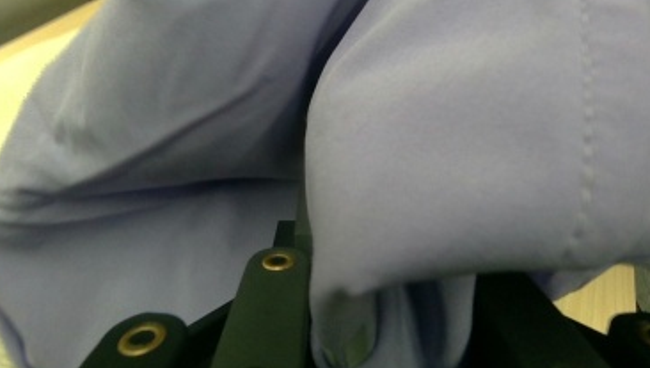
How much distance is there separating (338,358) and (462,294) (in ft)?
0.08

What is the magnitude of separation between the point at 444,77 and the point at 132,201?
0.12 metres

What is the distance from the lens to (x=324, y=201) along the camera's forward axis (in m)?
0.07

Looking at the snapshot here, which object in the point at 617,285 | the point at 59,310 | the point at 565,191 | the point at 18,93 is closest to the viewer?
the point at 565,191

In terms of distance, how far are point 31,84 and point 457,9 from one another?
1.279 ft

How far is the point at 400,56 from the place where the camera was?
0.07 meters

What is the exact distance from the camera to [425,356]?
6.7 cm

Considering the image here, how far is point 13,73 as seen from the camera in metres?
0.34

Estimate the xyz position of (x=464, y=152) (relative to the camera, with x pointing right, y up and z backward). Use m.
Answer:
(0.021, 0.005, -0.059)

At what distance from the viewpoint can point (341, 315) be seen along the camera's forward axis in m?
0.06

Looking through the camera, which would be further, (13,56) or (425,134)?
(13,56)

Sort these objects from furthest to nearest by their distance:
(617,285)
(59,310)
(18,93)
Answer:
(18,93), (617,285), (59,310)

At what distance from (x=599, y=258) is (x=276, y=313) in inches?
1.93

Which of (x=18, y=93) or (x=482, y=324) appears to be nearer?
(x=482, y=324)

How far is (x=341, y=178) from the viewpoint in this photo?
0.219ft

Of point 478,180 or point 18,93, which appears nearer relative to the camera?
point 478,180

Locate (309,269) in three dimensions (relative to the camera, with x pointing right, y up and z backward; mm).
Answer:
(-3, -16, -73)

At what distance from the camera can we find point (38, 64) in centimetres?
34.6

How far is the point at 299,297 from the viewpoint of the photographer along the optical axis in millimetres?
65

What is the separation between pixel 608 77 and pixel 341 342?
5.8cm

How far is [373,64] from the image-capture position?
0.07m

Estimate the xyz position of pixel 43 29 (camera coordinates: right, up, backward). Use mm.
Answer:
(-302, 166, -403)

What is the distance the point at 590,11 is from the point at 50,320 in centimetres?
17.9
